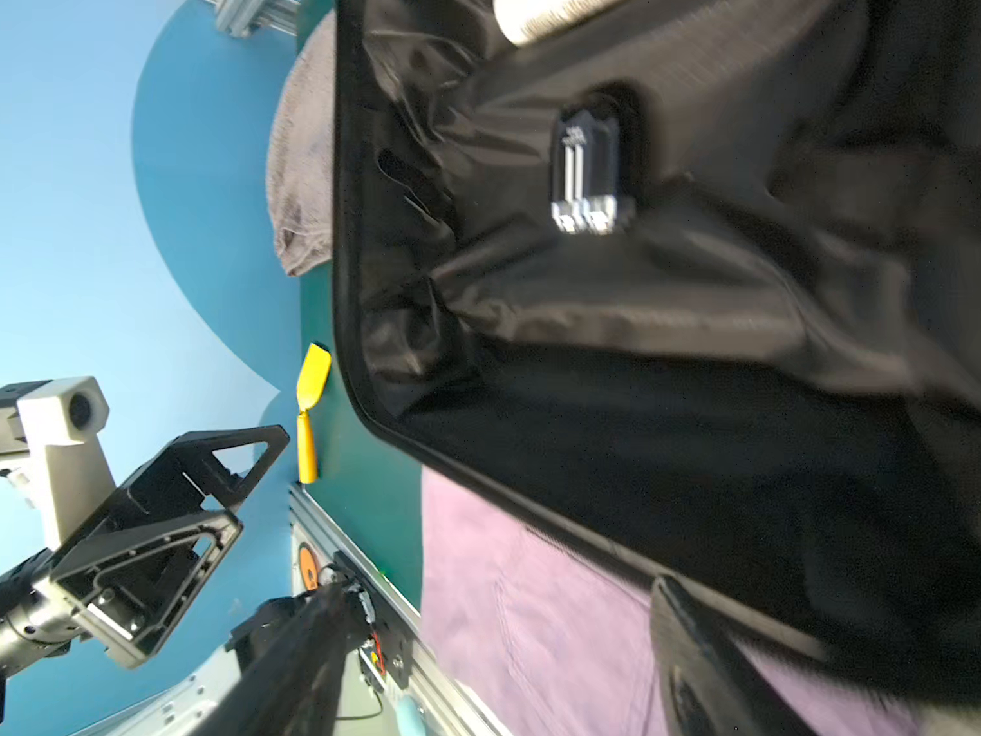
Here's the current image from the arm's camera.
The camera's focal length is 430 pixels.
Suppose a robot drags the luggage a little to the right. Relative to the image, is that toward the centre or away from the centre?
away from the centre

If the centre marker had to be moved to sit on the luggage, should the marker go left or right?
right

